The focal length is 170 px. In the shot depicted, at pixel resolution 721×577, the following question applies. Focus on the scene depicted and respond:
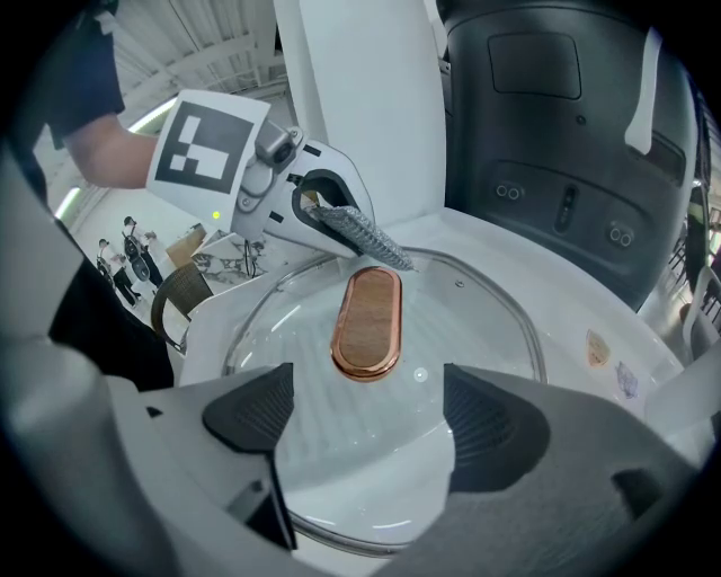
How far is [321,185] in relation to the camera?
0.15m

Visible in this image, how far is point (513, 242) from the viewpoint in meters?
0.20

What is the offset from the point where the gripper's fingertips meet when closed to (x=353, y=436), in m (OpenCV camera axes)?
(-0.003, 0.083, 0.012)

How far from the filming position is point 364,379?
74 millimetres

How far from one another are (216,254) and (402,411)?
0.68 m

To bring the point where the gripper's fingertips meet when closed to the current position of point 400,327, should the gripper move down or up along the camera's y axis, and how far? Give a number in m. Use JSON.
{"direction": "up", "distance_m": 0.029}

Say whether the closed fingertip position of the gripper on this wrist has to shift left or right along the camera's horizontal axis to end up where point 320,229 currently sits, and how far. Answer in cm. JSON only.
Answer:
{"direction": "left", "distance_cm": 3.6}

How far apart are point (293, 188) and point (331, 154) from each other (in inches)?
1.85

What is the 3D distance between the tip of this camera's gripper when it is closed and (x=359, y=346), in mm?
33

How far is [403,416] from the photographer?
12.9 cm

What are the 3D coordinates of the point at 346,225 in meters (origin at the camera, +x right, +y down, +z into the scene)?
(-0.015, -0.046, 0.134)

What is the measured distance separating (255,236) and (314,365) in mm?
141

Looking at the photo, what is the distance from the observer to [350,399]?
5.62 inches

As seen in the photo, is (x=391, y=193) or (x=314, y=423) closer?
(x=314, y=423)

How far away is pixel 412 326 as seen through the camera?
198mm

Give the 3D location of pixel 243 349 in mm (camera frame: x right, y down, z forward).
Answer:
(-137, 77, 161)

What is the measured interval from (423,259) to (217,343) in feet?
0.97

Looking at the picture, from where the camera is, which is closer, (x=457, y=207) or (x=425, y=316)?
(x=425, y=316)

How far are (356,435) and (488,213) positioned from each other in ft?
1.47

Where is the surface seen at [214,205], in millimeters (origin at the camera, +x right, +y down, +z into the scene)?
(-100, -51, 85)

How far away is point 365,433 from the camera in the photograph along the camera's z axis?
0.394 ft

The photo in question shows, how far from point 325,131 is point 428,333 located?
0.31 metres

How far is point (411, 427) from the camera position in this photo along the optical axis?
0.12 metres

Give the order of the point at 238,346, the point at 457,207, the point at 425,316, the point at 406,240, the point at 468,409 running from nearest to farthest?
the point at 468,409
the point at 238,346
the point at 425,316
the point at 406,240
the point at 457,207

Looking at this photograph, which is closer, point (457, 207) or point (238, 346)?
point (238, 346)

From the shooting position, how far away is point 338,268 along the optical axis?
0.25m

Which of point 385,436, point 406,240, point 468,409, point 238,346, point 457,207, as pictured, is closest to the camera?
point 468,409
